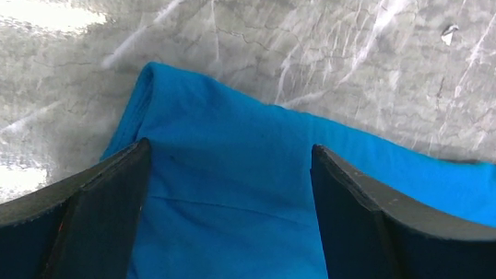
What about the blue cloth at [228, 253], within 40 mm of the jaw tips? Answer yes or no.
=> No.
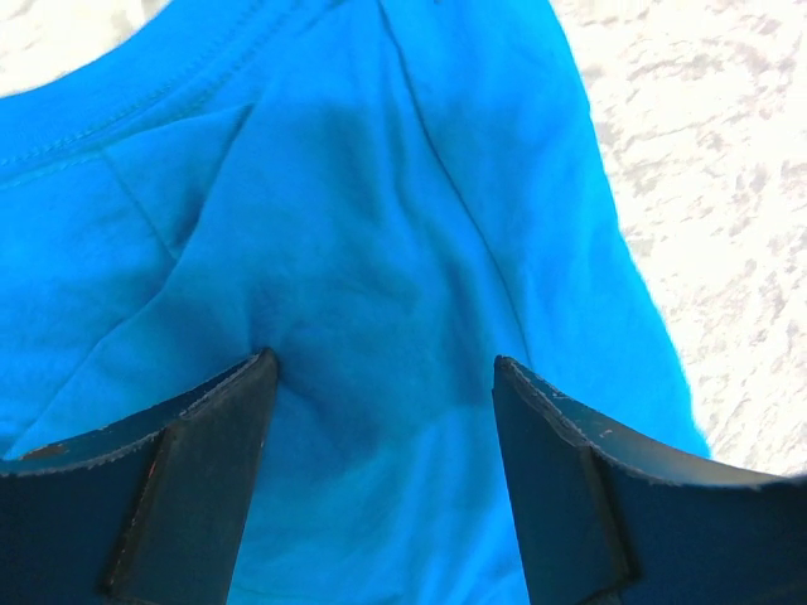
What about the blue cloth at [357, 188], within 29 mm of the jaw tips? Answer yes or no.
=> No.
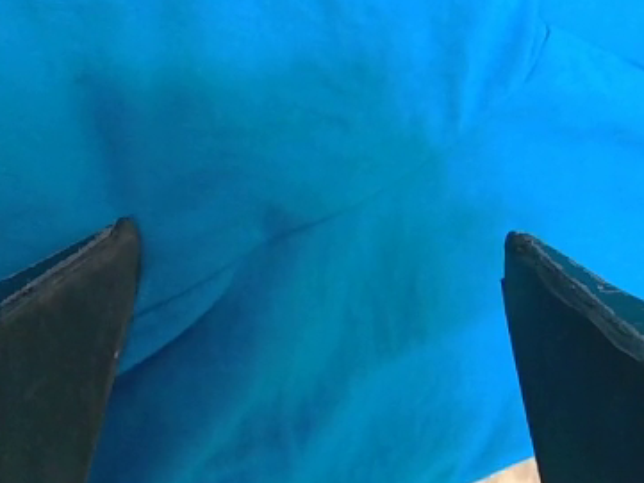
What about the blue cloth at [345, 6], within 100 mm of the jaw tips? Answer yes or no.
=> Yes.
